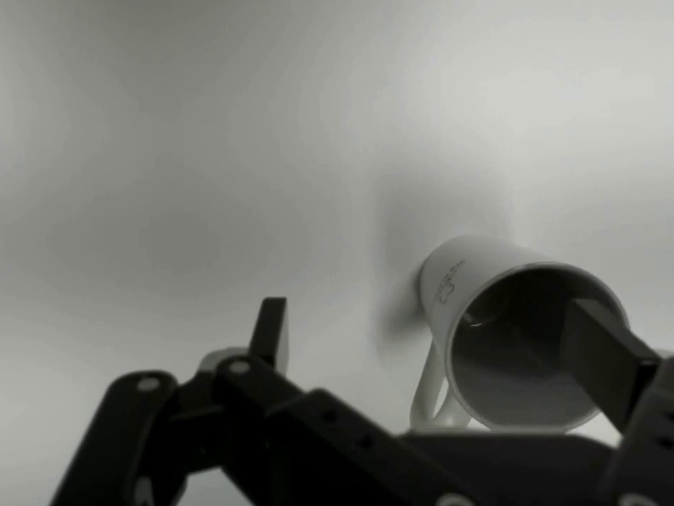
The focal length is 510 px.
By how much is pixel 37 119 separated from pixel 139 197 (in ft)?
0.259

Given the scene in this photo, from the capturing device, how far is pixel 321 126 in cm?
33.1

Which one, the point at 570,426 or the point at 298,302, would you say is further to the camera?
the point at 298,302

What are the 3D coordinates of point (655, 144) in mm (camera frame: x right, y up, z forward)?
(207, 71, 338)

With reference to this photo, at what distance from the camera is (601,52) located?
32.6 centimetres

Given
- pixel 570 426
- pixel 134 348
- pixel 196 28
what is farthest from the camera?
pixel 134 348

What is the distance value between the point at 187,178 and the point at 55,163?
0.085 meters

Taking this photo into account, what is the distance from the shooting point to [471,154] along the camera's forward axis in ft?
1.106

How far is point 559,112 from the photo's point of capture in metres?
0.333

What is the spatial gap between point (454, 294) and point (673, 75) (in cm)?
22.4

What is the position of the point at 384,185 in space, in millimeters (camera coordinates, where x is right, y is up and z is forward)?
(31, 44, 340)

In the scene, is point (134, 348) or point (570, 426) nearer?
point (570, 426)

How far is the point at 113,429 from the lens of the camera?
0.094m

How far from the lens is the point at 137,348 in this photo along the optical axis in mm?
362

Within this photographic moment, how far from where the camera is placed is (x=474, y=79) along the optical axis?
32.7 cm

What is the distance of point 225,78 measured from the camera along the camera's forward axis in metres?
0.324

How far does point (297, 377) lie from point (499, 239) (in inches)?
6.64

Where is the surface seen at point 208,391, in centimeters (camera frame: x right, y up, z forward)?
(-2.9, -3.1, 11.5)

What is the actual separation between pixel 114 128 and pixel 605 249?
0.335 meters

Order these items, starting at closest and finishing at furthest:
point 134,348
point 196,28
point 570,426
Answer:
1. point 570,426
2. point 196,28
3. point 134,348

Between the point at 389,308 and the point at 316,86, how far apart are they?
15.6 cm

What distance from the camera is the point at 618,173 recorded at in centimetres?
34.2
